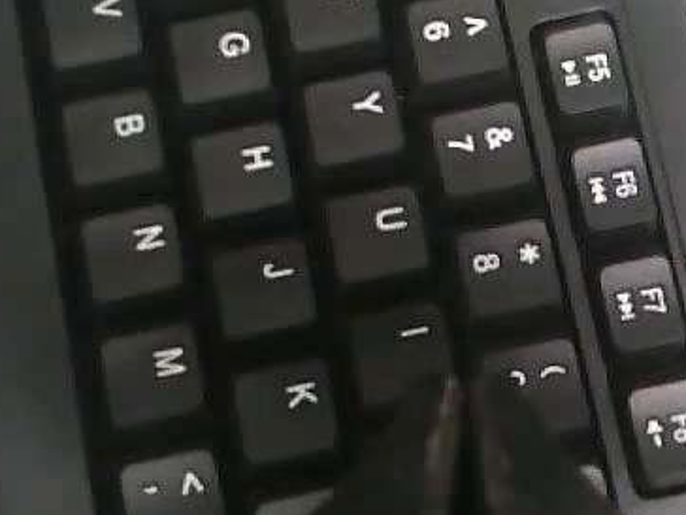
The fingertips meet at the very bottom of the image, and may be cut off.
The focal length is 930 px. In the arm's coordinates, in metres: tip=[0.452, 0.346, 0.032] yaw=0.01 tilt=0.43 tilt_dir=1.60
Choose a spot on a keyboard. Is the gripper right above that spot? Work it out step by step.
Keyboard: pixel (262, 121)
Where the gripper would land: (461, 464)
Error right in the image ≈ -0.032 m
Error up in the image ≈ 0.052 m
Image right, in the arm's axes = (cos(yaw), sin(yaw)) = (cos(0.01), sin(0.01)) = (1.000, 0.010)
Image up, in the arm's axes = (-sin(yaw), cos(yaw)) = (-0.010, 1.000)
Move = error right × image right + error up × image up = -0.032 × (1.000, 0.010) + 0.052 × (-0.010, 1.000) = (-0.033, 0.052) m
Goal = tip + move = (0.452, 0.346) + (-0.033, 0.052) = (0.419, 0.398) m
Length of the move = √((-0.033)² + 0.052²) = 0.062 m
Lined up (within 0.02 m)? 0.062 ≥ 0.02, so no
